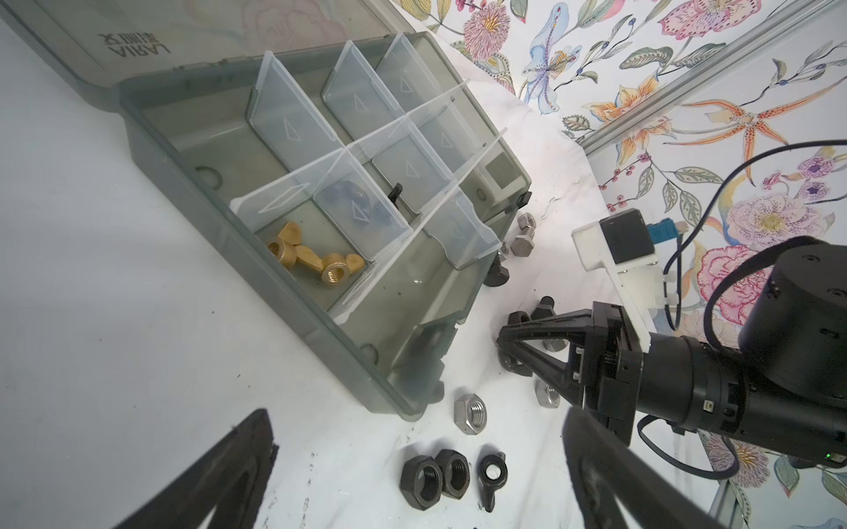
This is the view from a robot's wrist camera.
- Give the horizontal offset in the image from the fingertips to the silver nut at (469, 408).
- right by 4.0 centimeters
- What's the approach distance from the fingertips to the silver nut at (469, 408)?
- 9.2 centimeters
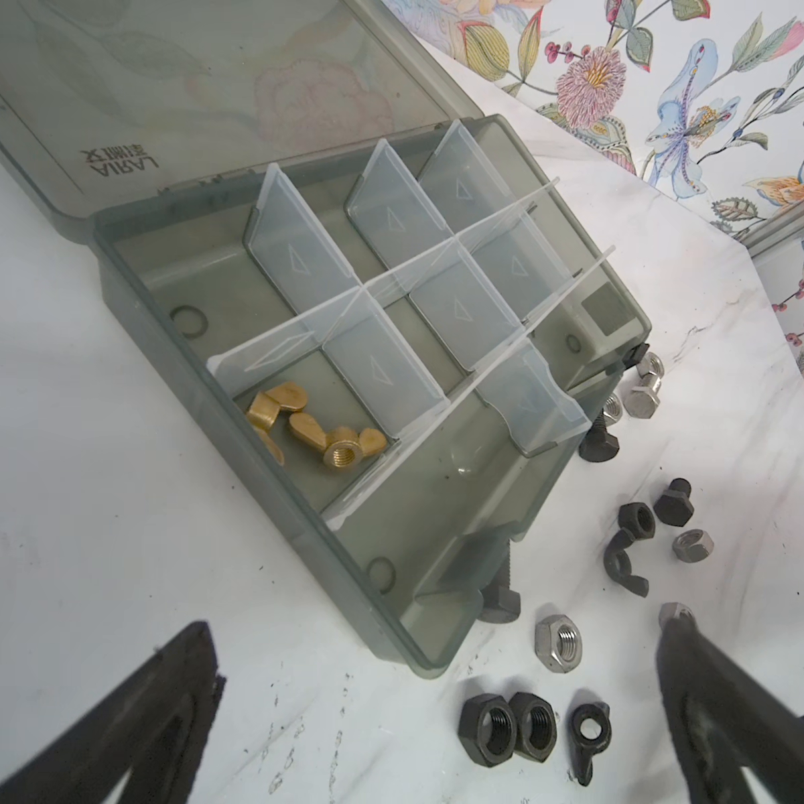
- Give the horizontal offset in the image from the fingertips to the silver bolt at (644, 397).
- right by 17.3 centimeters
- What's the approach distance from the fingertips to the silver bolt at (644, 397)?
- 26.7 centimeters
